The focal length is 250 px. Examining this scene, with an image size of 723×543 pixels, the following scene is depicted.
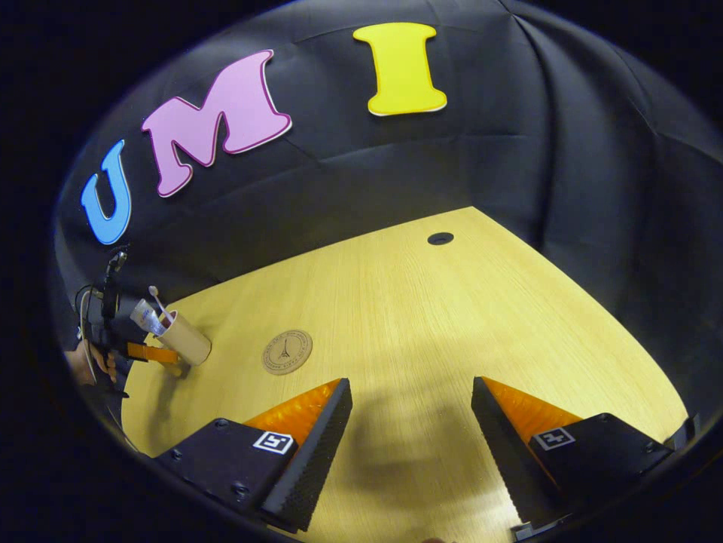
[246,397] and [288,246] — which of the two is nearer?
[246,397]

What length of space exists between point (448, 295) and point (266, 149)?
1.518 feet

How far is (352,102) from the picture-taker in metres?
0.36

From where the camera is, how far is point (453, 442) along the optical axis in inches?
5.83

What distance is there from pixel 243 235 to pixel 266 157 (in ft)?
0.74

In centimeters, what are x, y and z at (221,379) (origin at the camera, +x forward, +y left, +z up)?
(29.5, 22.7, -18.3)

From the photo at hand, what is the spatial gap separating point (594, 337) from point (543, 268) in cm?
15.4

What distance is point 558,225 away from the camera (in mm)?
445

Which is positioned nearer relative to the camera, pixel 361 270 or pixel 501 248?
pixel 501 248

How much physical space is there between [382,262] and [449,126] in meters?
0.36

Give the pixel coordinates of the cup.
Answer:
(187, 347)

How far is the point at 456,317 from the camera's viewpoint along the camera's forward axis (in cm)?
27.5

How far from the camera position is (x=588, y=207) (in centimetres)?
34.7

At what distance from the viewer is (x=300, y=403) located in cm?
11.2

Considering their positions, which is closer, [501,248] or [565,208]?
[501,248]

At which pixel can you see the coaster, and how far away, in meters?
[287, 351], 0.309 meters

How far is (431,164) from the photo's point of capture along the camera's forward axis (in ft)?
1.53

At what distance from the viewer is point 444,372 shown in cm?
21.5

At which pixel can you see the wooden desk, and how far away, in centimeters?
(401,317), 30.6 centimeters

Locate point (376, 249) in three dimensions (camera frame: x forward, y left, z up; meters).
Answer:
(0.496, -0.031, 0.052)
